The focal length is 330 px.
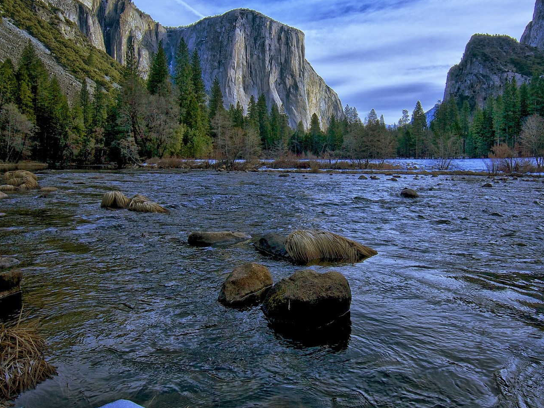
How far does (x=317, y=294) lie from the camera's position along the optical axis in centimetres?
432

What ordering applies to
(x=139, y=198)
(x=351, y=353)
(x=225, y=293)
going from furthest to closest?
(x=139, y=198)
(x=225, y=293)
(x=351, y=353)

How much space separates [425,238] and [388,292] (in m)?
3.97

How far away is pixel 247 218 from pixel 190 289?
6087 mm

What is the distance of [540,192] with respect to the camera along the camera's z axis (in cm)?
1817

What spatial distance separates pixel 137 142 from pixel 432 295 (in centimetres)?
4963

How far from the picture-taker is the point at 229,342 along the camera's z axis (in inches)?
157

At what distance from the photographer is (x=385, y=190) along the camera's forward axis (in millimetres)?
20593

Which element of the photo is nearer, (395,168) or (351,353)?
(351,353)

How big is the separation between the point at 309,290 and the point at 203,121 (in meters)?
60.3

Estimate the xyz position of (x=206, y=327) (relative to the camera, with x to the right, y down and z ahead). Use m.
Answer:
(-0.77, 1.47, 4.33)

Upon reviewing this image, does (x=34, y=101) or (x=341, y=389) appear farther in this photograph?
(x=34, y=101)

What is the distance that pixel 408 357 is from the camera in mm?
3555

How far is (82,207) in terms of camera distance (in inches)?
512

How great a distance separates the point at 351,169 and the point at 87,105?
51.4 metres

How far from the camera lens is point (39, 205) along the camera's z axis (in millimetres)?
13114

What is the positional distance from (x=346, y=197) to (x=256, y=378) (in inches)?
577

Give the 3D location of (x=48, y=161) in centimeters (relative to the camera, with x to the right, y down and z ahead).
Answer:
(-3669, -756, 5867)

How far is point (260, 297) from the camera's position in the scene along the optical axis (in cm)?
512

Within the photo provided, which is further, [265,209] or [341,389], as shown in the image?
[265,209]

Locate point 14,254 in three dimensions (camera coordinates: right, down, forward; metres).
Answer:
(-5.01, 0.93, 7.20)

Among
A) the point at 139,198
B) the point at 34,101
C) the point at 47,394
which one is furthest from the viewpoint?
the point at 34,101

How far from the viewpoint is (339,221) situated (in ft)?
35.7
